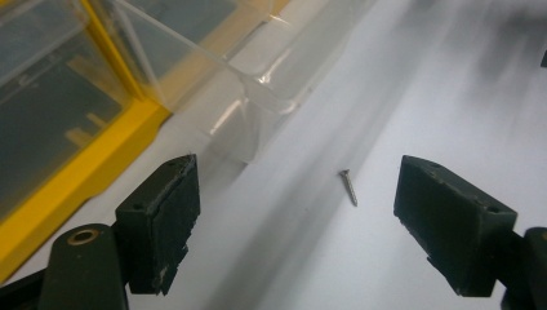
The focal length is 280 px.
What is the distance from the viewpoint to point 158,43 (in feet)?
0.366

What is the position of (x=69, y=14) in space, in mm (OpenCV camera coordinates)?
(-80, -55, 109)

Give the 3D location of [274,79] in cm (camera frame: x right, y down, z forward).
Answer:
(0.0, -6.1, 22.7)

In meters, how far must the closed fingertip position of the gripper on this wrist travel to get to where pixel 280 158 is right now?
0.084

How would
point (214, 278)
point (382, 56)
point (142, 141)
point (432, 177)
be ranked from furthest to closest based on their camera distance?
1. point (382, 56)
2. point (142, 141)
3. point (214, 278)
4. point (432, 177)

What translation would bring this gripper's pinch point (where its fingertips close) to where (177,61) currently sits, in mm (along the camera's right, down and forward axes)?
(-49, -46, 0)

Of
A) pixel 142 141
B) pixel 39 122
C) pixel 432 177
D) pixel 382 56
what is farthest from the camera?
pixel 382 56

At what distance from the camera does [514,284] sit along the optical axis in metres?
0.061

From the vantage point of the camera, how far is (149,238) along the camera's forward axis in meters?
0.066

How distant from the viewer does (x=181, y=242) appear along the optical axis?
3.21 inches

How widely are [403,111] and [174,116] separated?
0.176 m

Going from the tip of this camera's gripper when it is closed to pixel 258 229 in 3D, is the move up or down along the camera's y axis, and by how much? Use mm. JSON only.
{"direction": "down", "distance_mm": 39}

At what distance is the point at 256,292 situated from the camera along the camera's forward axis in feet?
0.525

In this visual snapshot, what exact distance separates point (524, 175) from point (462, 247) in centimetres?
18.9

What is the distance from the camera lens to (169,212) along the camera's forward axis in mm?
74

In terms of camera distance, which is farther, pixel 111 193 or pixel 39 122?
pixel 111 193

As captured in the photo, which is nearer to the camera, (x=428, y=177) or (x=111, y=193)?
(x=428, y=177)

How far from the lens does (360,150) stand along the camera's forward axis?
203 millimetres

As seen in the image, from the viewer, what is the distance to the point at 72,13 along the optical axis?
109 millimetres

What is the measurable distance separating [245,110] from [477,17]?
0.947 ft

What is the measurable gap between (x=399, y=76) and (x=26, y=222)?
271 mm

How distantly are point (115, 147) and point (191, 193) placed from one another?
0.105 metres

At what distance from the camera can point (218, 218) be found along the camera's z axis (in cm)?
17.7

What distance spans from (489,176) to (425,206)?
16.1 cm

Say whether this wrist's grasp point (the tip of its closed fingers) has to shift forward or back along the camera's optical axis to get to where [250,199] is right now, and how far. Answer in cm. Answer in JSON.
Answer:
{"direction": "forward", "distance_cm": 7.0}

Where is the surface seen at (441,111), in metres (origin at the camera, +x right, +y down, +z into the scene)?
(0.134, -0.035, 0.222)

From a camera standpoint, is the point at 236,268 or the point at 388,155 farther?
the point at 388,155
